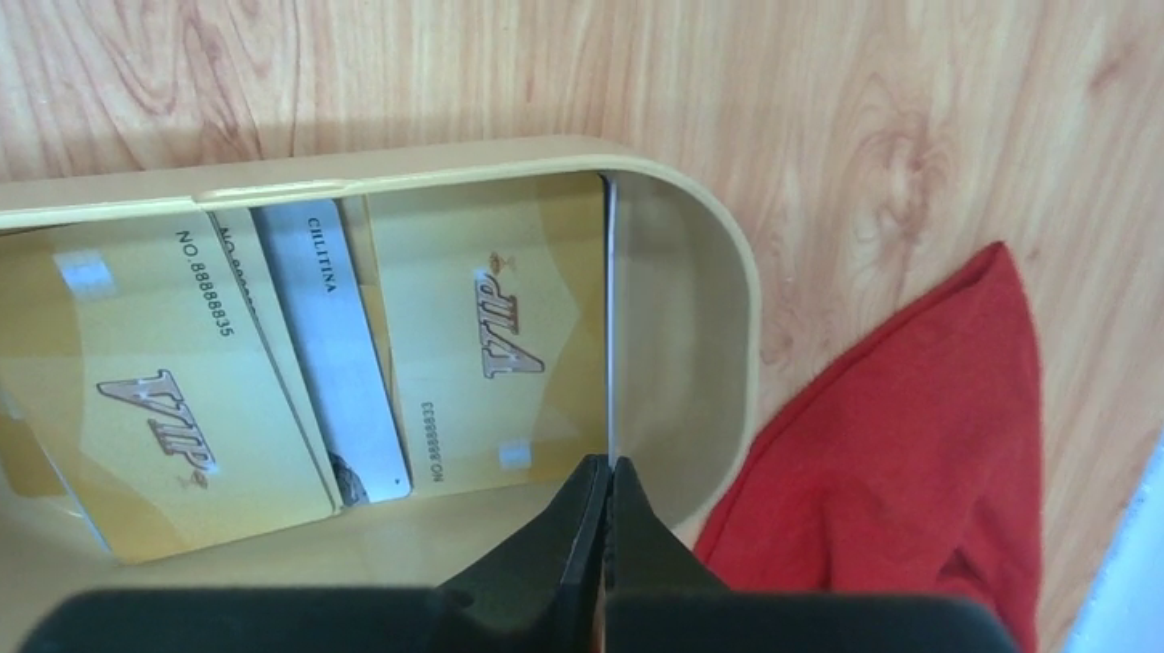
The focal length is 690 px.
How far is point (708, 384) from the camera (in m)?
0.18
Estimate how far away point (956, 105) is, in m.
0.20
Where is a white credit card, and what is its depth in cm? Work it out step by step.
Location: (302, 239)
Edges: (300, 360), (371, 341)
Apparent span = √((371 − 300)² + (360 − 341)²) = 73 px
Physical span ≈ 1.8 cm
Distance from the camera = focal length × physical span / apparent span = 690 × 1.8 / 73 = 17.0 cm
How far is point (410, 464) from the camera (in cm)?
18.8
